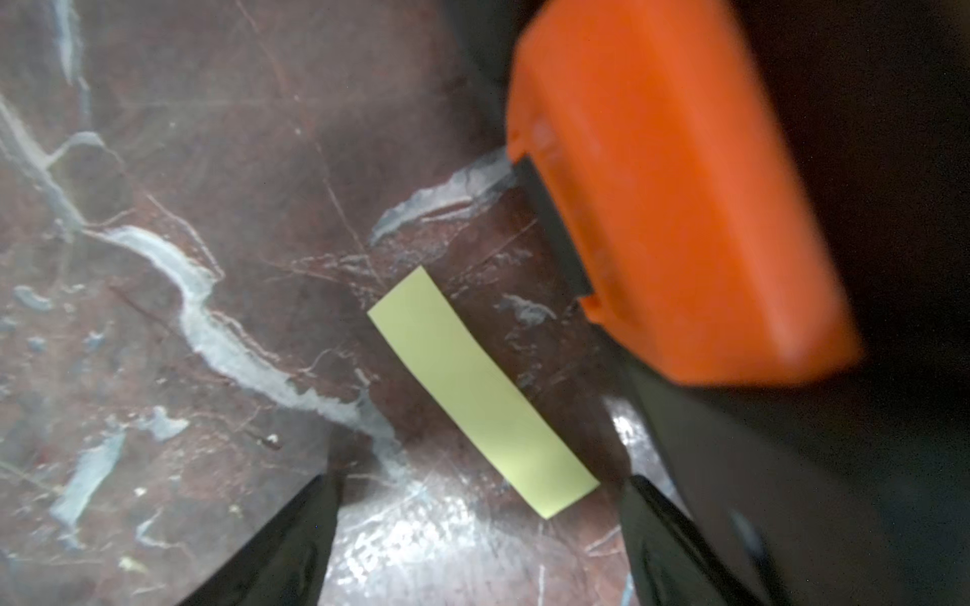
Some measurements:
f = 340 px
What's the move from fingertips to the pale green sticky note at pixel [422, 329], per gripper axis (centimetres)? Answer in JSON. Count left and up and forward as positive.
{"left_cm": 1.6, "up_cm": 3.9, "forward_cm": 1.7}
